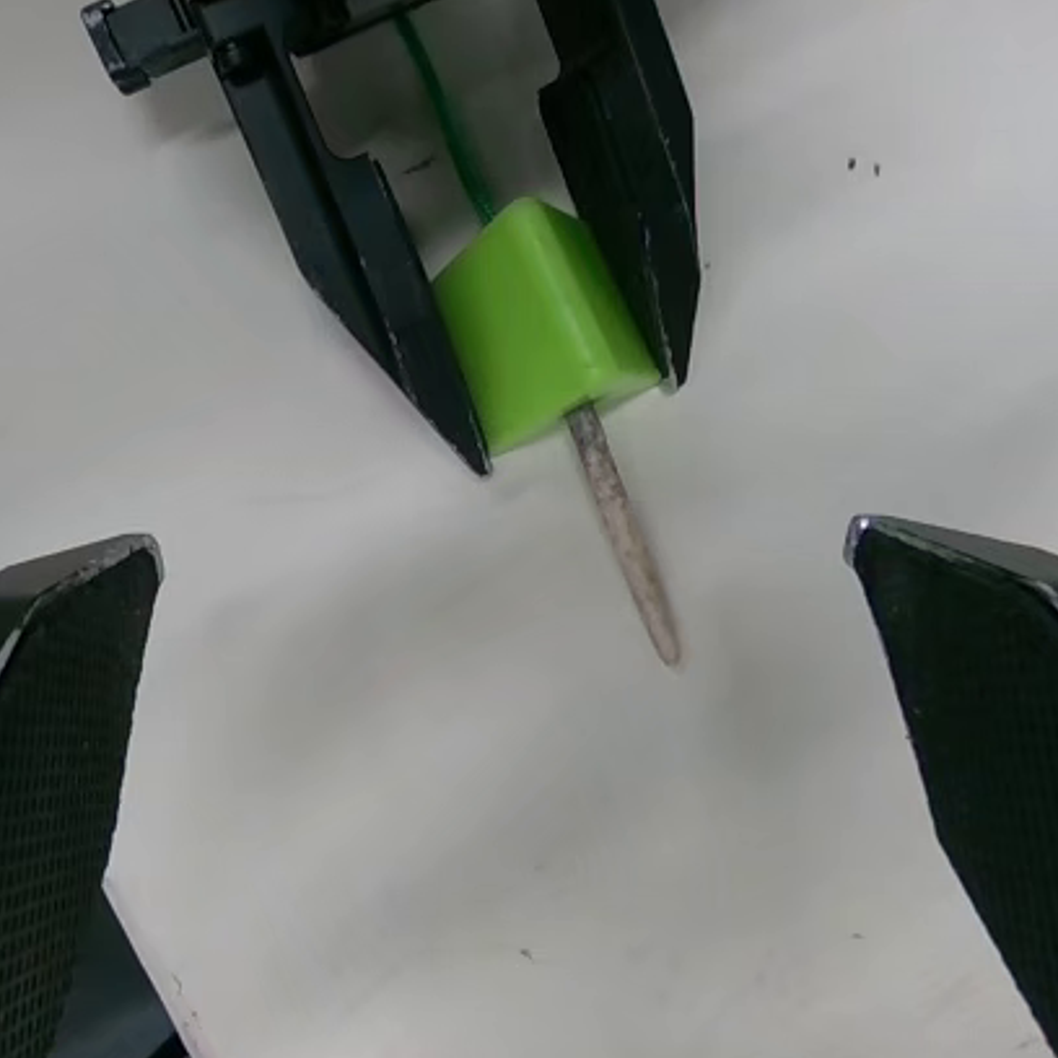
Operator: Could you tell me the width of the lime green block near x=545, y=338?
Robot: 26 millimetres
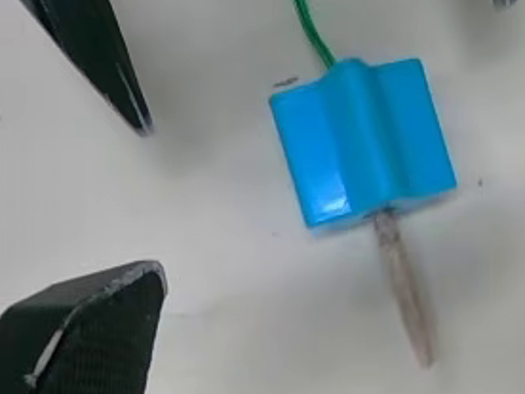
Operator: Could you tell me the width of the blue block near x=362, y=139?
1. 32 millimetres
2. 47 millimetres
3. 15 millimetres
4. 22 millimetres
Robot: 1.
